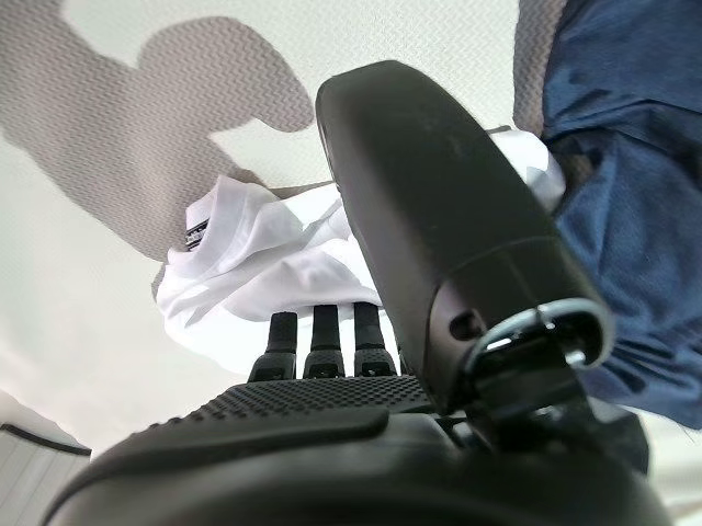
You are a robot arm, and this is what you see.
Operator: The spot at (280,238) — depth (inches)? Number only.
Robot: 6.5
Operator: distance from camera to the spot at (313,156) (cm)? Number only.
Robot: 17.7
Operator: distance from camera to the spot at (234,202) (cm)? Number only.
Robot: 16.3
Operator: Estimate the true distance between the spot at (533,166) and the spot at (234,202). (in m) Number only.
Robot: 0.143
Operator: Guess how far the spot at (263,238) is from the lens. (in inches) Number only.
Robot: 6.4
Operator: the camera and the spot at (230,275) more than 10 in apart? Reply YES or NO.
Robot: NO
